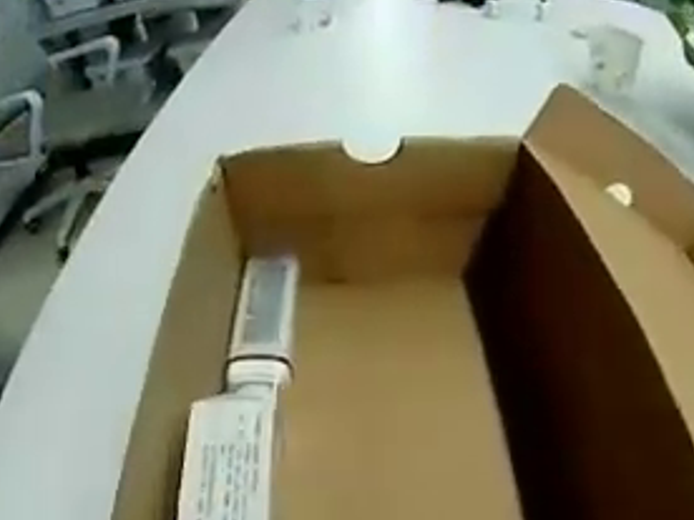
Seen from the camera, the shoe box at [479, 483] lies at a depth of 19.9cm.
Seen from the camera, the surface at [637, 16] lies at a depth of 116.2cm.
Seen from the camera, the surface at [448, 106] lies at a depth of 52.3cm.
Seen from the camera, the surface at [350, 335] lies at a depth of 26.9cm.
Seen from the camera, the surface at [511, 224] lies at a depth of 26.2cm.
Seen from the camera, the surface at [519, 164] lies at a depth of 25.5cm.
